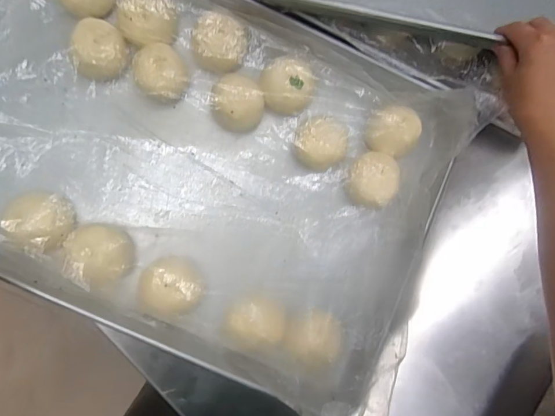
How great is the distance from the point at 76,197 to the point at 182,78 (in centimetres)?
18.6

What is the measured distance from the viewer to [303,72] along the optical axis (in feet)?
1.499

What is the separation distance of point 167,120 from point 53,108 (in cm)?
13.3

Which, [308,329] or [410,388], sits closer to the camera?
[308,329]

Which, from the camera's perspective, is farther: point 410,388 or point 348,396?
point 410,388

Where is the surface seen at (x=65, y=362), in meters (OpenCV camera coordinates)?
(-0.696, 0.507, 1.229)

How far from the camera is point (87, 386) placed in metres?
1.225

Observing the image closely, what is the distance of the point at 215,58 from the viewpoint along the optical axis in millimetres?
454

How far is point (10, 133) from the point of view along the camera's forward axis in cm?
43.9

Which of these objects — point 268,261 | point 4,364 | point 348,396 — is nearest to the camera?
point 348,396

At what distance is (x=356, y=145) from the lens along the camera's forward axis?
0.472 m

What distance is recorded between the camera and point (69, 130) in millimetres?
460

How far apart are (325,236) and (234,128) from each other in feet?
0.569

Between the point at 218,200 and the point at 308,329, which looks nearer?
the point at 308,329

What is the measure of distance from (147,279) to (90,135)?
7.78 inches

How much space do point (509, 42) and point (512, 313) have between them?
32.7 centimetres

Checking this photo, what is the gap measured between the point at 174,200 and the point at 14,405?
4.093 ft

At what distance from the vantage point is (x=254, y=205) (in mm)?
470

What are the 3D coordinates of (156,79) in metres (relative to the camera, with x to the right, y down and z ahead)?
(-0.143, -0.152, 0.443)

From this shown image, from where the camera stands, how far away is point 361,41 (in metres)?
0.449

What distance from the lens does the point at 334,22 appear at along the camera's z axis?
0.451 meters

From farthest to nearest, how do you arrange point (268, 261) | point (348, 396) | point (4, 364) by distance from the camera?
1. point (4, 364)
2. point (268, 261)
3. point (348, 396)

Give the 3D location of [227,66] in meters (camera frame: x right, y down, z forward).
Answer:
(-0.062, -0.173, 0.460)
